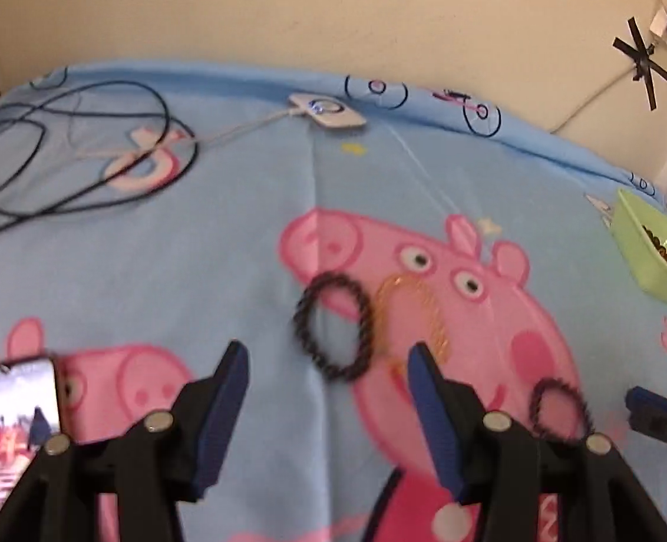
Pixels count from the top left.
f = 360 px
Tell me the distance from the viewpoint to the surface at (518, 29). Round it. 36 centimeters
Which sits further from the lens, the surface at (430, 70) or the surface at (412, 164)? the surface at (430, 70)
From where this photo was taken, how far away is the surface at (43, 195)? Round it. 22 centimeters
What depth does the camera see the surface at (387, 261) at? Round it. 25 centimeters
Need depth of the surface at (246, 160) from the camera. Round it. 30 centimeters
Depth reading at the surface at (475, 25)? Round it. 36 centimeters
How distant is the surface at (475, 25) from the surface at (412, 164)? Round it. 23 centimeters
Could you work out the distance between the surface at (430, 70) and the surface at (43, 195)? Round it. 45 centimeters
